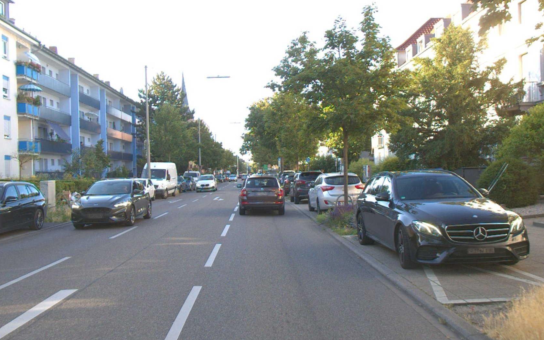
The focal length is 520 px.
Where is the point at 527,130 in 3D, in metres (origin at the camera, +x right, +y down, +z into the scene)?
(8.98, -1.33, 18.43)

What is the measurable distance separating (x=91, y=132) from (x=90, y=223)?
47148mm

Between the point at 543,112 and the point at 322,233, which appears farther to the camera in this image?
the point at 543,112

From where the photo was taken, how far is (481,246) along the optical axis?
24.4ft

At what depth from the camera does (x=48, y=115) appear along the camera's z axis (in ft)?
155

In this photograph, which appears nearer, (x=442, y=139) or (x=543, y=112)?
(x=543, y=112)

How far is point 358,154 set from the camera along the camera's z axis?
65378 mm

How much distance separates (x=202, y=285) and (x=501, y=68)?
93.6ft

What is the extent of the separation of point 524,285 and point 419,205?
2419 millimetres

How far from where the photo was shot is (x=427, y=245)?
769 centimetres

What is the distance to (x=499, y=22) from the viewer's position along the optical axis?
6.26 meters

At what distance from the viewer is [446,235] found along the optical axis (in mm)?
7663

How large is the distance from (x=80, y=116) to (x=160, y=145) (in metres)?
18.0

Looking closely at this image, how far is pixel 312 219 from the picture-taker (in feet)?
56.5

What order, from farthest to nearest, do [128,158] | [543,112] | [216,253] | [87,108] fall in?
[128,158] → [87,108] → [543,112] → [216,253]

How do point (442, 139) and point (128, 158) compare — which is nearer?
point (442, 139)

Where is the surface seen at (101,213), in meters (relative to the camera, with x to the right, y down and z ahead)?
(-5.18, 1.26, 15.78)

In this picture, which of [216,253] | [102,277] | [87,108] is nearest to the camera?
[102,277]

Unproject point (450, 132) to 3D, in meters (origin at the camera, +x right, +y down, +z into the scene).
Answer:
(8.09, -1.65, 23.82)

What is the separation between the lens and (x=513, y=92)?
2555 cm

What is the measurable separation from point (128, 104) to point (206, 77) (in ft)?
154

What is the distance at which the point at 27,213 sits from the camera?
14867 mm

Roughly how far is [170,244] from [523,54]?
24273 mm
